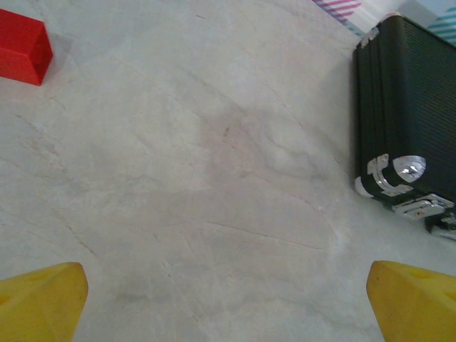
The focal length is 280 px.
Query: Judged from the camera's view, is the sentence 'the red block at [21, 46] is not on the gripper's right' false or true?
Result: true
Query: If the camera were level and pointing due south, would the black case at [409, 114] be toward the east or west?
Result: west
Query: The black case at [409, 114] should sit in the middle of the final image. Trimming is not allowed, only adding canvas: which side, right or left?
Result: right
